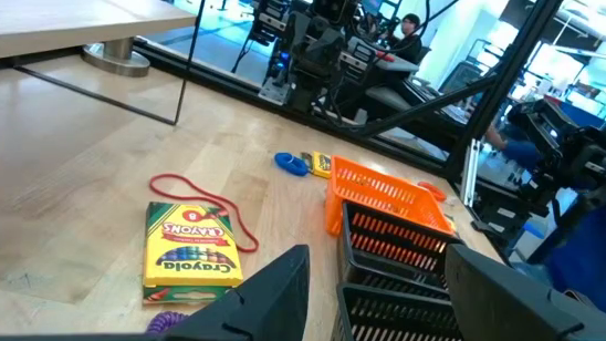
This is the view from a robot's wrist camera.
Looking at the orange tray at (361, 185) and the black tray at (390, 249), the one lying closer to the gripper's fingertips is the black tray.
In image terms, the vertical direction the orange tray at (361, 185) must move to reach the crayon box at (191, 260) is down.
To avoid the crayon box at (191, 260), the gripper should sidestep right.
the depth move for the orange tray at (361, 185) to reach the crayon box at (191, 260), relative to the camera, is closer
